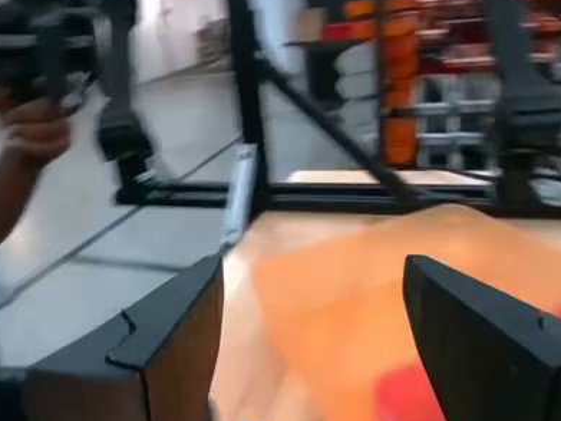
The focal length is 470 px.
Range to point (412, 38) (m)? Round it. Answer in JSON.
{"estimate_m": 2.4}
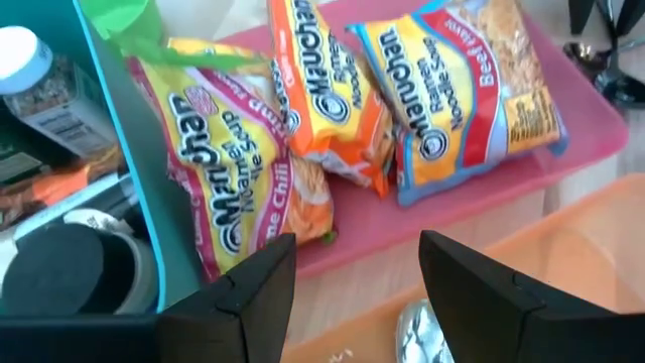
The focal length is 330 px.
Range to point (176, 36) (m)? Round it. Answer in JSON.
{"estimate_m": 0.3}
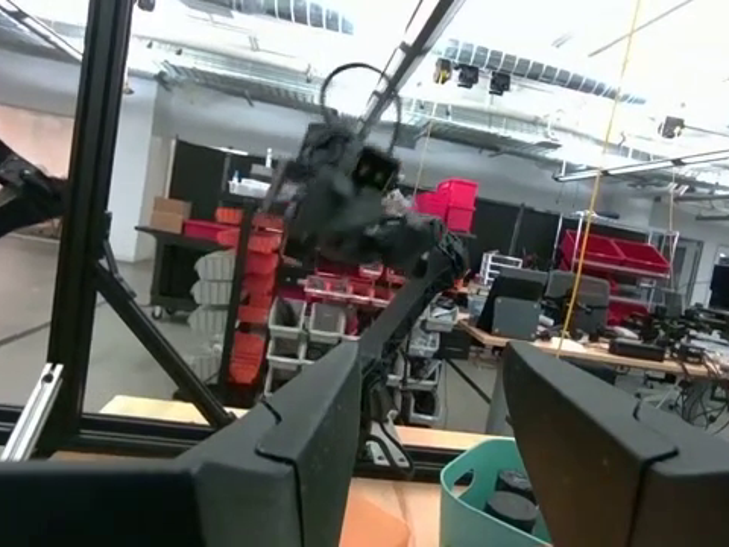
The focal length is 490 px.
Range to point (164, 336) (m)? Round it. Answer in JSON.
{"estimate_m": 0.6}
